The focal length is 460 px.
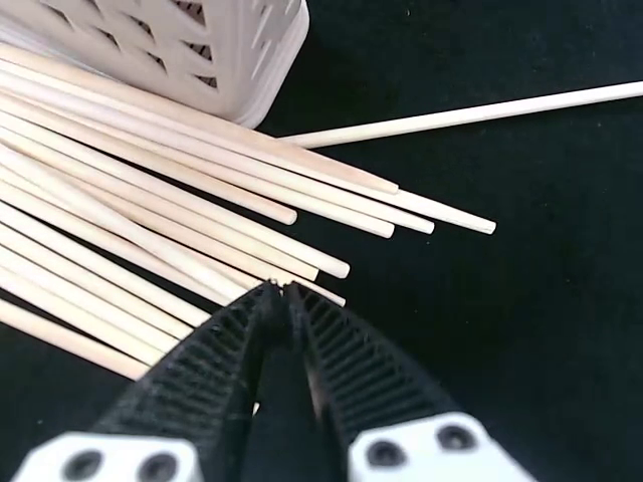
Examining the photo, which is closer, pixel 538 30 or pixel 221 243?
pixel 221 243

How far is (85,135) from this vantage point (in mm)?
154

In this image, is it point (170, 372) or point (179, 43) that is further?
point (179, 43)

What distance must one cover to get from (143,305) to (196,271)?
2.0 cm

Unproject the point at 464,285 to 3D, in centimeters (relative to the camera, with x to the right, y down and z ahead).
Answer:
(5.3, 1.8, 16.3)

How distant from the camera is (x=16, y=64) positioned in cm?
15.2

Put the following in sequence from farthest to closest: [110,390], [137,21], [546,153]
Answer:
[546,153]
[110,390]
[137,21]

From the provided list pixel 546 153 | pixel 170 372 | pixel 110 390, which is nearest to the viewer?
pixel 170 372

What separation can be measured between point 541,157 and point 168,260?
14.2cm

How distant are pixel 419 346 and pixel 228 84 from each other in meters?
0.106

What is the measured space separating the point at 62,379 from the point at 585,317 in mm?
179

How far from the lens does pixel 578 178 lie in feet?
0.574

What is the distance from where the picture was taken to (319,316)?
0.116 m

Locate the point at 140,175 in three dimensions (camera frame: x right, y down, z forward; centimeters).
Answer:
(-5.9, -2.0, 15.4)

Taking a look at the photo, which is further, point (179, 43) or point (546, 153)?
point (546, 153)

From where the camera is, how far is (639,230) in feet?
0.568

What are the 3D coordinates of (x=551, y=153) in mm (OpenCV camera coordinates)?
(90, -31, 176)

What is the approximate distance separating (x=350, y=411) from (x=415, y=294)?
79mm

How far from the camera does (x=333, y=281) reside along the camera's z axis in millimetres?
159

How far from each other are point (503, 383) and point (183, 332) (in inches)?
4.31

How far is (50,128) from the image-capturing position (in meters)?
0.153

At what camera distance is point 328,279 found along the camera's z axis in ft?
0.520

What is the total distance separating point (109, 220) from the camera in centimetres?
15.0
